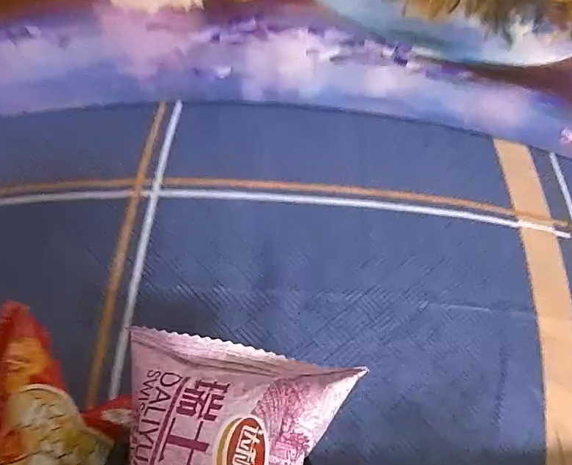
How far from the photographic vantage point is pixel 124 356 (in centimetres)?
17.1

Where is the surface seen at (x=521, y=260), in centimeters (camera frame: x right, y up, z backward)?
(12.2, -0.8, -20.9)

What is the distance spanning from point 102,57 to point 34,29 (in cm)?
4.5

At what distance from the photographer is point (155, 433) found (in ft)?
0.288

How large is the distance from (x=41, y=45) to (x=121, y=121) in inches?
2.76

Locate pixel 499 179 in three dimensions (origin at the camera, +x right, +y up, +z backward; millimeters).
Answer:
(123, 36, -238)

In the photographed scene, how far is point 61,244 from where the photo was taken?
20.0 cm

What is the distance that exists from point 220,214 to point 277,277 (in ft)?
0.139

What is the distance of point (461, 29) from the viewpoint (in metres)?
0.212

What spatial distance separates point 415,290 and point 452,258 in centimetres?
2.8

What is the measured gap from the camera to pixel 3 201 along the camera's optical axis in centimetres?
21.6

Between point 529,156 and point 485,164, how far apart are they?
0.129 ft

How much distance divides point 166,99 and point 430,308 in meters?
0.184

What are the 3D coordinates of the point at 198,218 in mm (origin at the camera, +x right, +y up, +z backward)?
(-41, 7, -210)

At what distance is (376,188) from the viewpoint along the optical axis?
226 millimetres

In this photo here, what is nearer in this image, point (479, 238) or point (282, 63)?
point (479, 238)

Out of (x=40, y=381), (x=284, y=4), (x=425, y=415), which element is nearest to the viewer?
(x=40, y=381)

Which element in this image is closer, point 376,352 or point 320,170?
point 376,352

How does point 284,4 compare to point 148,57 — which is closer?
point 284,4

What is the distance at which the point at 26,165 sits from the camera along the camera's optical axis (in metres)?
0.230

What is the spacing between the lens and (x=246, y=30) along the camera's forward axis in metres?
0.223

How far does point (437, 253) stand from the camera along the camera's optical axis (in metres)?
0.207

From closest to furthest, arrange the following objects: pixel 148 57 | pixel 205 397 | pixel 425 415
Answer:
pixel 205 397
pixel 425 415
pixel 148 57
